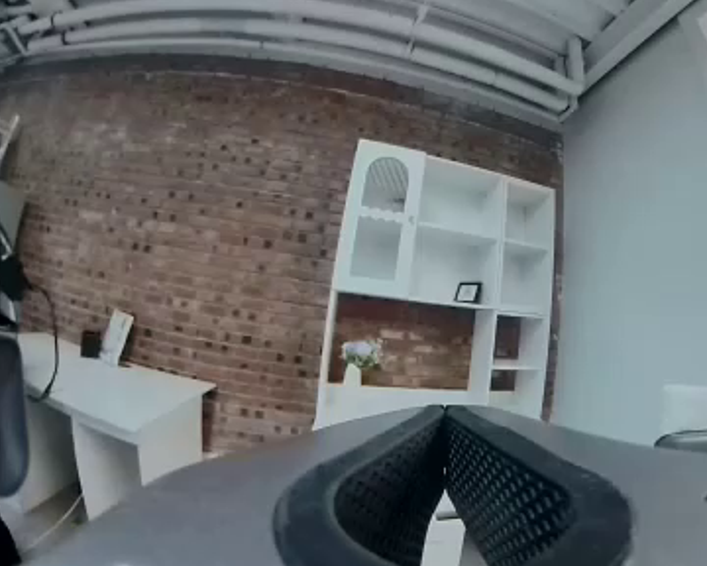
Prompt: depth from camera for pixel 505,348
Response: I'd say 142 cm.

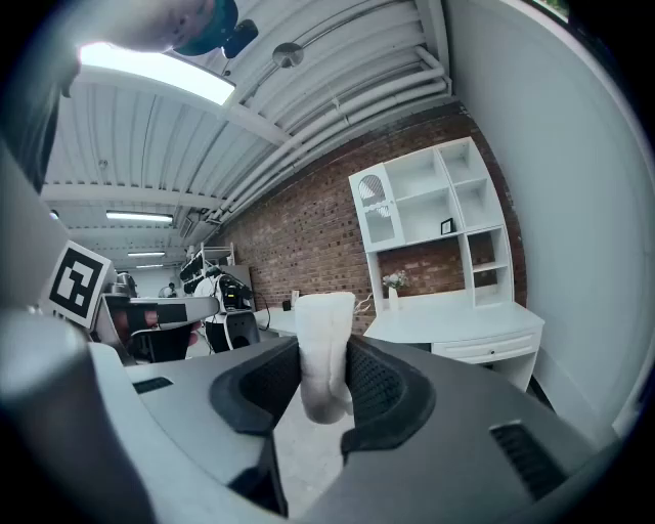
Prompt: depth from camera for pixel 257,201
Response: I'd say 237 cm.

